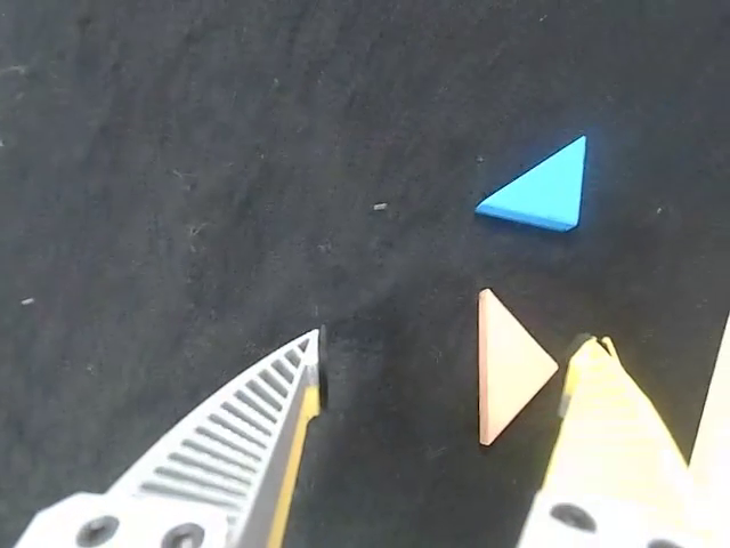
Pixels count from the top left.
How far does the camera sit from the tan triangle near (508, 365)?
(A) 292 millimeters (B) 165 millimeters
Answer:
(B)
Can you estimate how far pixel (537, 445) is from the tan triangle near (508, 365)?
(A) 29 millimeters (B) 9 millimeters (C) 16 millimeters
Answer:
(A)
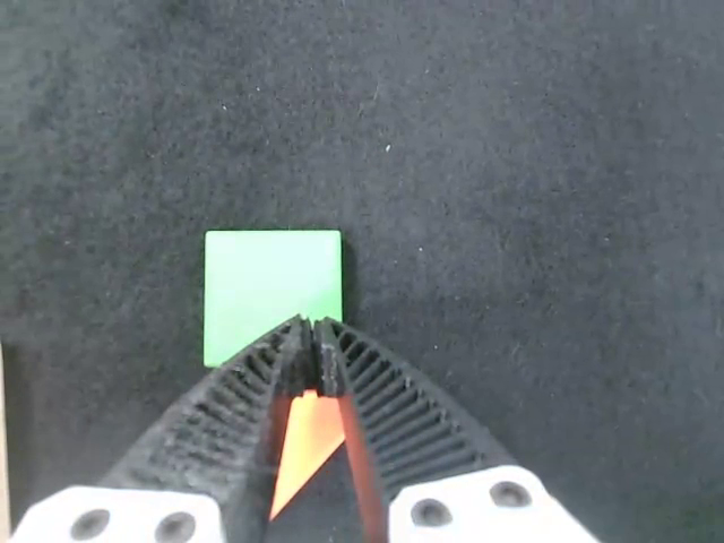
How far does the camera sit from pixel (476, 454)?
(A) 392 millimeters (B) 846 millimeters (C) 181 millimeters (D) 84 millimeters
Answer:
(D)
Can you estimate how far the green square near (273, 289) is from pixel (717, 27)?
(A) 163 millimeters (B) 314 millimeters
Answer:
(A)
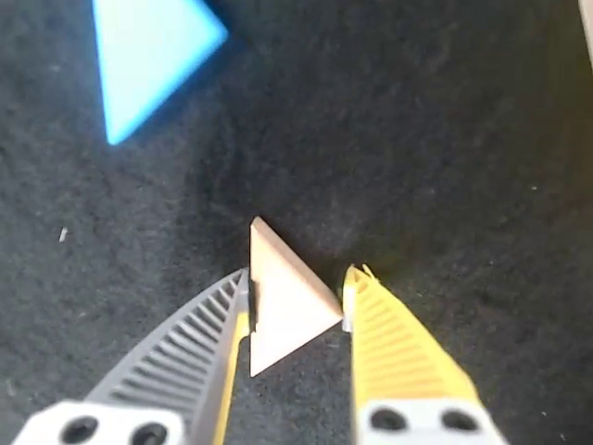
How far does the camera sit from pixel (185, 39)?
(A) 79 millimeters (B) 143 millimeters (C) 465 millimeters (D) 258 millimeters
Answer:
(A)
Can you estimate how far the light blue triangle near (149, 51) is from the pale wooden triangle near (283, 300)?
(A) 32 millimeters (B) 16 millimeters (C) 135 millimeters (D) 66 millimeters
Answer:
(D)
